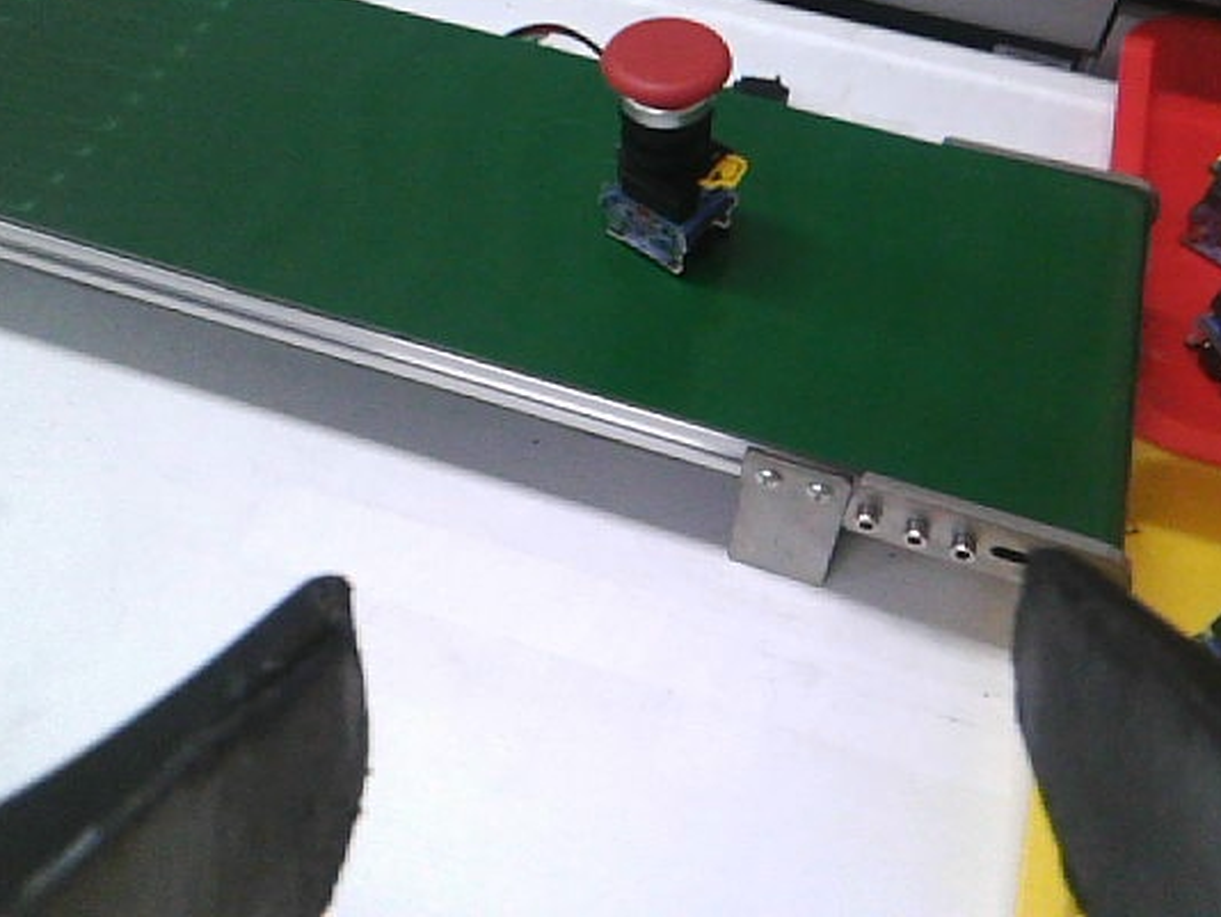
<question>If the yellow tray @ (x=1212, y=533) is your reference, is the red button @ (x=664, y=60) up or down in this image?</question>
<answer>up</answer>
<question>Is the red button @ (x=664, y=60) thinner than 0.02 m across? Write 1 for yes and 0 for no.</question>
<answer>0</answer>
<question>To end up at the yellow tray @ (x=1212, y=533), should the red button @ (x=664, y=60) be nudged left or right?</question>
<answer>right</answer>
